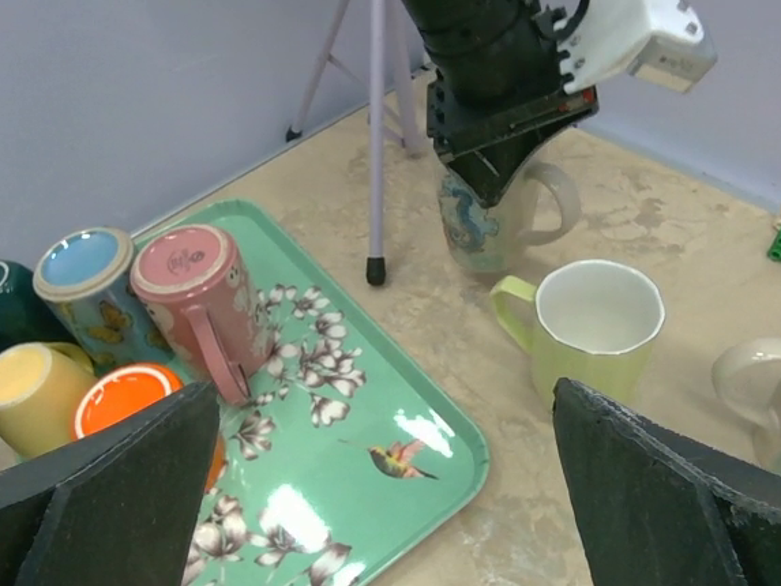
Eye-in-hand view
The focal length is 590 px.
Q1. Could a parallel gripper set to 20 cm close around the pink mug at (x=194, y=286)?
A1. yep

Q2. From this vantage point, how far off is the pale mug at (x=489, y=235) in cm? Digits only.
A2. 47.1

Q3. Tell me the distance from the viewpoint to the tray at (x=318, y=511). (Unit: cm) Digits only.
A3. 43.8

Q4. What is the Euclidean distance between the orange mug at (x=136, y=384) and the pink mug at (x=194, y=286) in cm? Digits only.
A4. 8.2

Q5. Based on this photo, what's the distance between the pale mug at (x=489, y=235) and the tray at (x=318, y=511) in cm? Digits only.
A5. 25.0

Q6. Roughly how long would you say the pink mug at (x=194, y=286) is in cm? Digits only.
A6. 13.7

